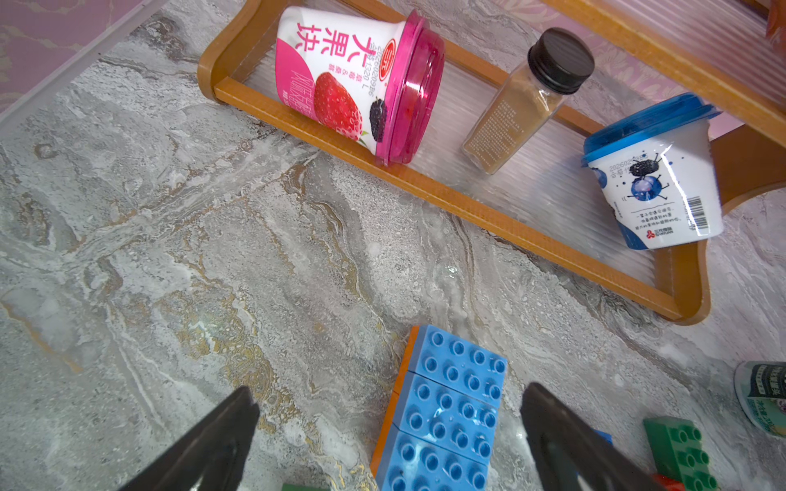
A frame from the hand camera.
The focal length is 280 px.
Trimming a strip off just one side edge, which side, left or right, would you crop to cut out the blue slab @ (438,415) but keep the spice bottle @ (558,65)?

left

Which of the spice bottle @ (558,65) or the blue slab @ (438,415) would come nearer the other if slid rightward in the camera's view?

the blue slab

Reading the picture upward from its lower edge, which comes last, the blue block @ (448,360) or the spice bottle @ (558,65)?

the spice bottle

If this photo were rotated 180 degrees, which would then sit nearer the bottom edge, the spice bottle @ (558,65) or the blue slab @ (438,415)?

the spice bottle

